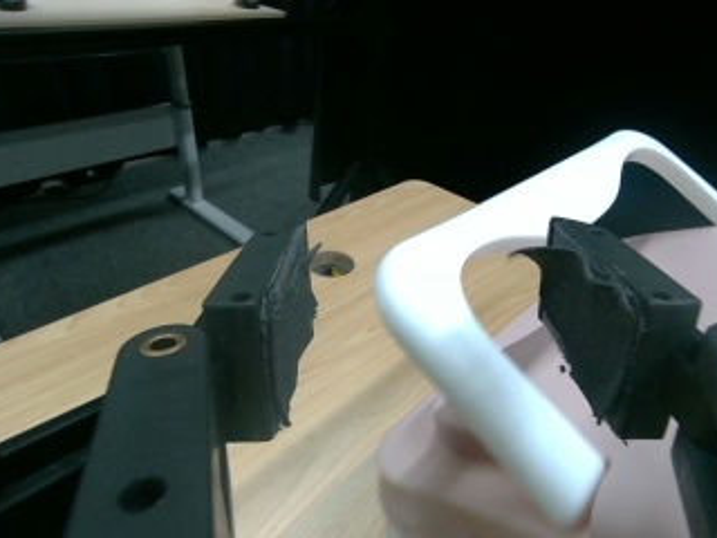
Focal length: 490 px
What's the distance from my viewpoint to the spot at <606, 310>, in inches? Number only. 3.3
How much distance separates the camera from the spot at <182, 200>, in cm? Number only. 190.3
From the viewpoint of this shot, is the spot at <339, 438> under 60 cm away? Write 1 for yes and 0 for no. 1
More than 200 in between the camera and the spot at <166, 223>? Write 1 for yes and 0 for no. 0
